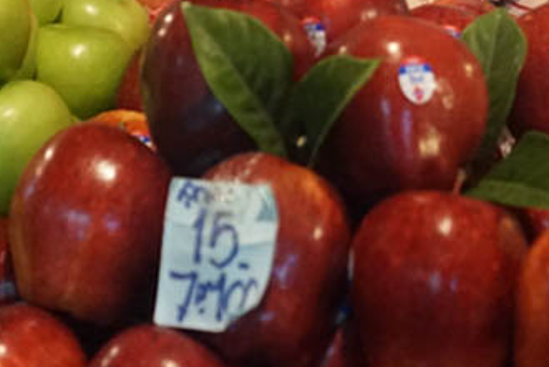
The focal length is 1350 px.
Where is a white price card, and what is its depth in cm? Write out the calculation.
Position in the image: (214, 253)
Opposite edges: (191, 327), (236, 183)
Size in the image = √((236 − 191)² + (327 − 183)²) = 151 px
Actual size ≈ 5.2 cm
Distance from the camera = focal length × actual size / size in the image = 1350 × 5.2 / 151 = 46.5 cm
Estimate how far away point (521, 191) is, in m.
0.489
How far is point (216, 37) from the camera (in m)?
0.485
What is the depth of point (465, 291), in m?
0.461
